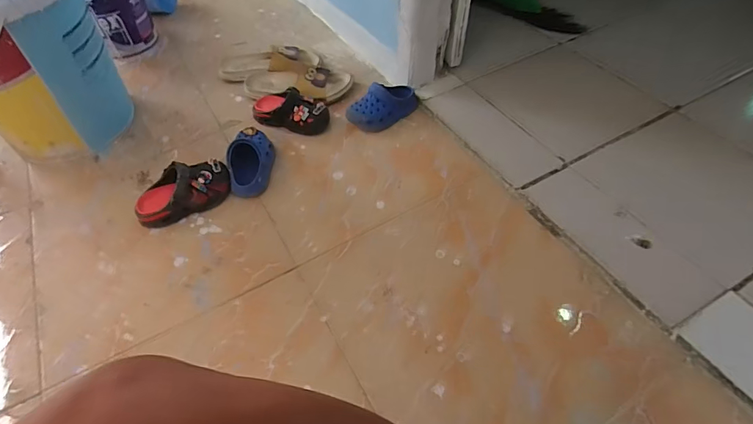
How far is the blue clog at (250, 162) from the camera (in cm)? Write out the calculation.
Opposite edges: (250, 127), (250, 198)
True span ≈ 14.1 cm
Apparent span = 198 − 127 = 71 px
Focal length ≈ 440 px
Distance from the camera = focal length × true span / apparent span = 440 × 14.1 / 71 = 87.4 cm
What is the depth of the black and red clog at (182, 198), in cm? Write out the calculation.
Opposite edges: (134, 209), (230, 172)
True span ≈ 19.3 cm
Apparent span = √((230 − 134)² + (209 − 172)²) = 103 px
Distance from the camera = focal length × true span / apparent span = 440 × 19.3 / 103 = 82.4 cm
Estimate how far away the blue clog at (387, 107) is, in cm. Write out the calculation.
Opposite edges: (362, 130), (407, 86)
True span ≈ 13.8 cm
Apparent span = √((407 − 362)² + (130 − 86)²) = 63 px
Distance from the camera = focal length × true span / apparent span = 440 × 13.8 / 63 = 96.4 cm
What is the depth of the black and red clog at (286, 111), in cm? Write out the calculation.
Opposite edges: (254, 103), (330, 122)
True span ≈ 17.2 cm
Apparent span = √((330 − 254)² + (122 − 103)²) = 78 px
Distance from the camera = focal length × true span / apparent span = 440 × 17.2 / 78 = 97.0 cm
